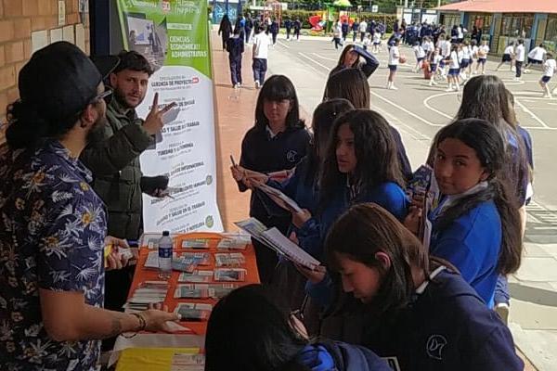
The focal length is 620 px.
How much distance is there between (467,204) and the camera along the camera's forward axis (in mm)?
2332

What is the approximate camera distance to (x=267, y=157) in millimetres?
4137

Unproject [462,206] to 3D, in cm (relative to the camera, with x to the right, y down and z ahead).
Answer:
(70, 8, 233)

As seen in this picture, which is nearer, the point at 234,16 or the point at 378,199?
the point at 378,199

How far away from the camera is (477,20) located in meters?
38.9

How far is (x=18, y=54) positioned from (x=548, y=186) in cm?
779

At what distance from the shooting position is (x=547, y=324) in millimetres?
4613

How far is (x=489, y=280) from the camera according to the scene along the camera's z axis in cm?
234

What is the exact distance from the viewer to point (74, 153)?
1767mm

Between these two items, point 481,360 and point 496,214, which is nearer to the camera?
point 481,360

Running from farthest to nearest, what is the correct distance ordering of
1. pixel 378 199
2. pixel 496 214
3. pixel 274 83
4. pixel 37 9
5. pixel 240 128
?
pixel 240 128 > pixel 274 83 > pixel 37 9 > pixel 378 199 > pixel 496 214

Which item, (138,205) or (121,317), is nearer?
(121,317)

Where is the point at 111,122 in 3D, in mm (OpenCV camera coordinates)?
(-895, -336, 3316)

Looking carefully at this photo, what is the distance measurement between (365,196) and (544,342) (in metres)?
2.38

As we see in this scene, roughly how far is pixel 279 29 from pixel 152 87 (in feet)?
155

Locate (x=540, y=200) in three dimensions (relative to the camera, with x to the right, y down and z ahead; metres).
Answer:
(3.47, 0.20, 8.18)

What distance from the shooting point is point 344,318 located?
2211 mm

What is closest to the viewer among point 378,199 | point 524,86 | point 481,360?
point 481,360

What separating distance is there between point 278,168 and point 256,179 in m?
0.33

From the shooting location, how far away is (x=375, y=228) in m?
1.76

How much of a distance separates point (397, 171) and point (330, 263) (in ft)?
3.57

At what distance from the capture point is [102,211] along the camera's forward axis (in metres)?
1.76

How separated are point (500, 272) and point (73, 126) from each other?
5.38 ft
